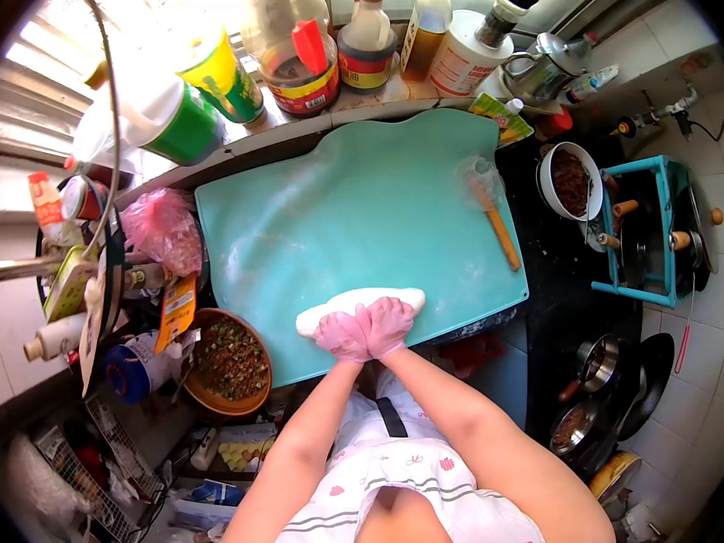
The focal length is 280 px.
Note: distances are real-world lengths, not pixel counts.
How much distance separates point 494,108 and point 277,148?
0.420 m

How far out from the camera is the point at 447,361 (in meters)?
1.302

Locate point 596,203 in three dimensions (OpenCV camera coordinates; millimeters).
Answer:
(511, -155, 435)

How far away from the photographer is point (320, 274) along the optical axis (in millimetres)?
571

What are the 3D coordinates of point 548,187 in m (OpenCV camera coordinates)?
(0.379, -0.177, 0.460)

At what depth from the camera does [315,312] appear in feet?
1.726

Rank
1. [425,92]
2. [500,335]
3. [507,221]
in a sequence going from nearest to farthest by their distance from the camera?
[425,92] < [507,221] < [500,335]

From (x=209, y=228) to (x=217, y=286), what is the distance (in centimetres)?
12.7

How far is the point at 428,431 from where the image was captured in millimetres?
433

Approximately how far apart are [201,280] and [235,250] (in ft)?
0.330

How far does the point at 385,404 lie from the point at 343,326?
0.712 feet

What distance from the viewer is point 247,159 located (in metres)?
0.506

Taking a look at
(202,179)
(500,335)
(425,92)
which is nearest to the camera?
(425,92)

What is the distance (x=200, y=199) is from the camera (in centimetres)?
51.9

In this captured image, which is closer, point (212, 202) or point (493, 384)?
point (212, 202)

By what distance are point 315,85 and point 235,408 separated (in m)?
0.645

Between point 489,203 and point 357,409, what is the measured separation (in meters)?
0.583

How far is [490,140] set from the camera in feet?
1.732

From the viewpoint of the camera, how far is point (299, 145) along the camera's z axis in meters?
0.507

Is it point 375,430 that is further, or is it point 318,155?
point 318,155

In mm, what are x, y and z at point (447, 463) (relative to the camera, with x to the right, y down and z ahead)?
(93, 210, 241)

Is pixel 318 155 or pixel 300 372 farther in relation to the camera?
pixel 300 372

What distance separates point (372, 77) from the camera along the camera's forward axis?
1.189ft
